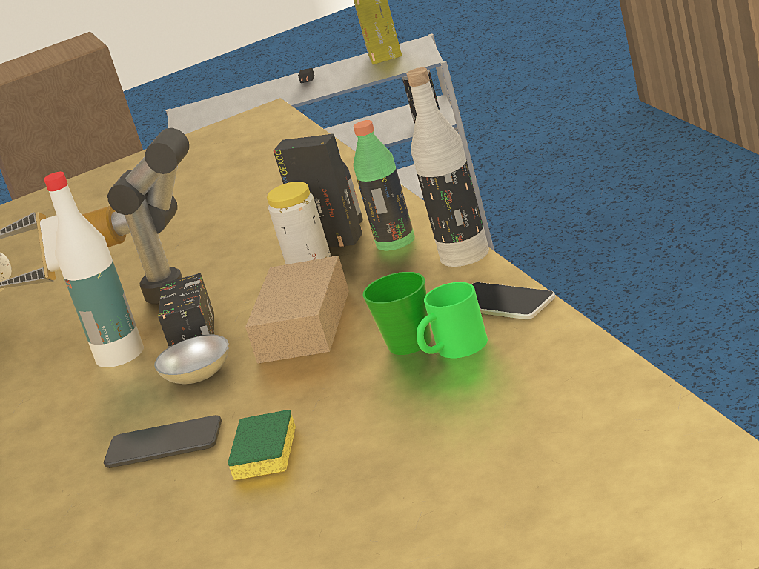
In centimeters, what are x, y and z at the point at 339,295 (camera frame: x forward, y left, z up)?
(251.7, 6.0, -1.7)

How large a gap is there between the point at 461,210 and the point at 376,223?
0.187m

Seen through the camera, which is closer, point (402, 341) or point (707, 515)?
point (707, 515)

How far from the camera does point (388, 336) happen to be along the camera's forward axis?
7.690 feet

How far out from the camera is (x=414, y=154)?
249.7cm

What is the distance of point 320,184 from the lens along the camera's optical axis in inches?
105.80

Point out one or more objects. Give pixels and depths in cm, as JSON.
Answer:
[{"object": "sponge", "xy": [262, 444], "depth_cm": 217.6}, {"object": "bowl", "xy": [193, 358], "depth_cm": 249.2}]

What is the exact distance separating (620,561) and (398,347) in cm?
61.7

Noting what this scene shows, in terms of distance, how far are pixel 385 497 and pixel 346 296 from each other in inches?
22.36

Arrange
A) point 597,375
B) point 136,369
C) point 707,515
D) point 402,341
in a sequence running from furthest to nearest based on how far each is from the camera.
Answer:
point 136,369, point 402,341, point 597,375, point 707,515

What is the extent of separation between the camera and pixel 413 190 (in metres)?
4.038

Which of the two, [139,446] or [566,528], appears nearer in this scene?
[566,528]

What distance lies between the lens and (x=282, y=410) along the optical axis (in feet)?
7.357

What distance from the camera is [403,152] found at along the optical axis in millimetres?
5560

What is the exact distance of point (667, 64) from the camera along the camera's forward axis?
5151mm

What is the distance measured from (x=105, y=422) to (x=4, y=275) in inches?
20.70

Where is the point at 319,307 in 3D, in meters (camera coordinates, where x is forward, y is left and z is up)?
(2.409, 0.084, -0.033)

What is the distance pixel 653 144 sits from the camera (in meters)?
5.105
